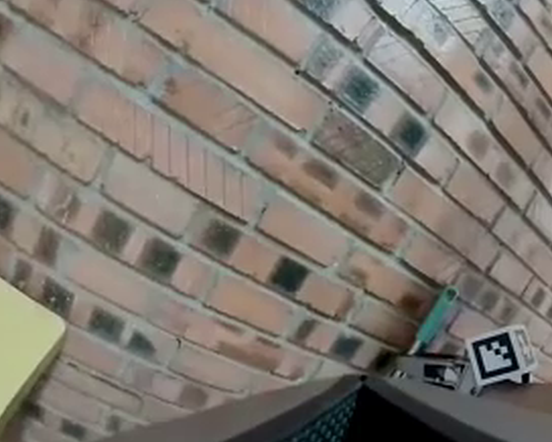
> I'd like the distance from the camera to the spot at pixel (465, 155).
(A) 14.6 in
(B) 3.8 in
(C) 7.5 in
(A) 14.6 in
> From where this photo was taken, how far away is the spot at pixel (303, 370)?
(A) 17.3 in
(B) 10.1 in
(A) 17.3 in
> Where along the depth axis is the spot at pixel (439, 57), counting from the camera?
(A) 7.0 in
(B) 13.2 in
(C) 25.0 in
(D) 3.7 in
(B) 13.2 in
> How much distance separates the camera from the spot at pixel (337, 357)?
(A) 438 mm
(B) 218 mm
(A) 438 mm
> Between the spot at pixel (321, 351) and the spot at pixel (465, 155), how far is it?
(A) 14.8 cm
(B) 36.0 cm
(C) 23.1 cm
(B) 36.0 cm
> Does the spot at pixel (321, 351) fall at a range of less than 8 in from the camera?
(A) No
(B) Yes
(A) No
